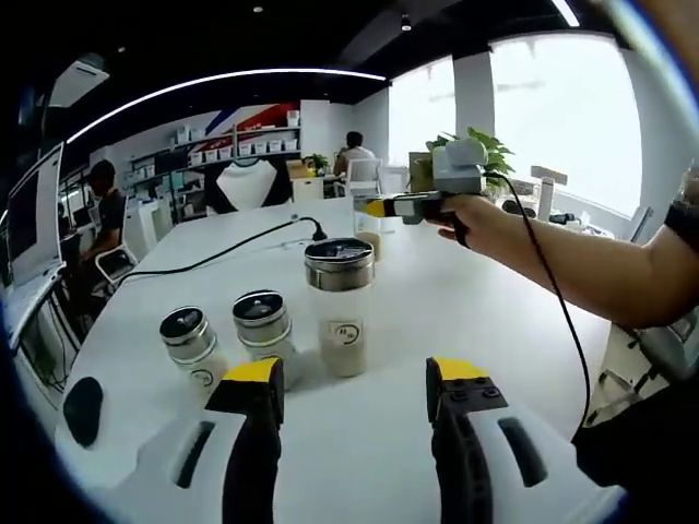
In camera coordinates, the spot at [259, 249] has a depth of 20 inches.
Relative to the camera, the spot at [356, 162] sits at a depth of 98 inches.
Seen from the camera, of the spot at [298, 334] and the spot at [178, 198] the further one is the spot at [178, 198].
